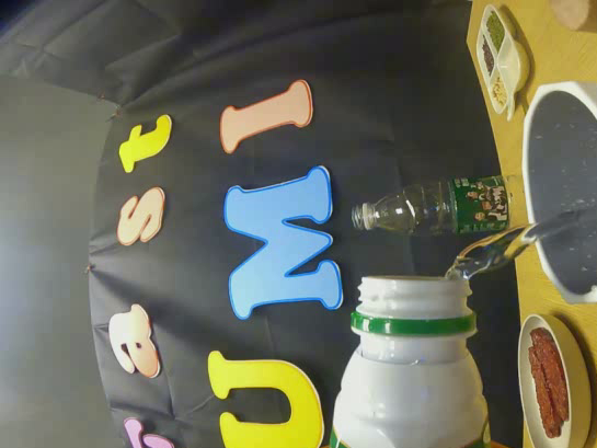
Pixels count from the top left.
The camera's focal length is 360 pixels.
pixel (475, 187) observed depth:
282 mm
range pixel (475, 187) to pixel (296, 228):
572 mm
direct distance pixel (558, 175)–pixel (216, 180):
944 mm
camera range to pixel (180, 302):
940 mm
